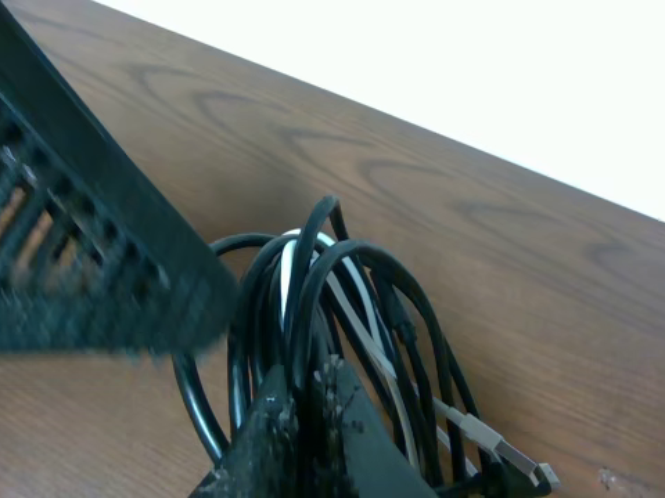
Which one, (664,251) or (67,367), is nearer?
(67,367)

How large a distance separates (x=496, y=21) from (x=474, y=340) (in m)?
0.299

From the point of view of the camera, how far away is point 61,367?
0.964 ft

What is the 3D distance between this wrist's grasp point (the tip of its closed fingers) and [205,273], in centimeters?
3.6

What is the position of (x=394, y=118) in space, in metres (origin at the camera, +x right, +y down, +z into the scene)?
(0.072, -0.154, 0.535)

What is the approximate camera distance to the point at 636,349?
0.400 m

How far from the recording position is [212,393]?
0.303 metres

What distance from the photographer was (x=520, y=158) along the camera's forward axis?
20.51 inches

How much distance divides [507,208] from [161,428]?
1.260ft

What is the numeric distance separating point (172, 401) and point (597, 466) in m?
0.302

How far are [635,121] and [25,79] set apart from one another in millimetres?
525

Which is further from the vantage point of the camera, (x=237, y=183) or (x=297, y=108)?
(x=297, y=108)

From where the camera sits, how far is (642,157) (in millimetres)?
474

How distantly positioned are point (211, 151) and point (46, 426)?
28.0 cm

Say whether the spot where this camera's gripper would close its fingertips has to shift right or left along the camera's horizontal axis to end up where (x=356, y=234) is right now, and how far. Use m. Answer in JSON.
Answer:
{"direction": "right", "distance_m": 0.029}

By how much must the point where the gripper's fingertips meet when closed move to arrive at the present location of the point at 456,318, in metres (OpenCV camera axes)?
(0.110, 0.024, 0.288)

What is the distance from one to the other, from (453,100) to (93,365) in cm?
43.4

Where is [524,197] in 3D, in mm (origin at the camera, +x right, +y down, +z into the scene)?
(203, -55, 494)

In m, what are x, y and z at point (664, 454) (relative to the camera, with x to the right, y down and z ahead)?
(0.243, 0.151, 0.347)

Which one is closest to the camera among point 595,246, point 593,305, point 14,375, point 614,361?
point 14,375

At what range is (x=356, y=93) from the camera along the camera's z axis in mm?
536

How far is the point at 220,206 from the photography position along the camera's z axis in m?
0.405

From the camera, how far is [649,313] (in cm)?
42.8

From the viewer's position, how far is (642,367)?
1.281 feet

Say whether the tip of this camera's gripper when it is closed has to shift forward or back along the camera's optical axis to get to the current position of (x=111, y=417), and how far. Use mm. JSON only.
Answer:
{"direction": "forward", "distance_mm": 188}

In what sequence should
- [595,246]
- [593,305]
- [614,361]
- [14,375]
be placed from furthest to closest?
[595,246], [593,305], [614,361], [14,375]
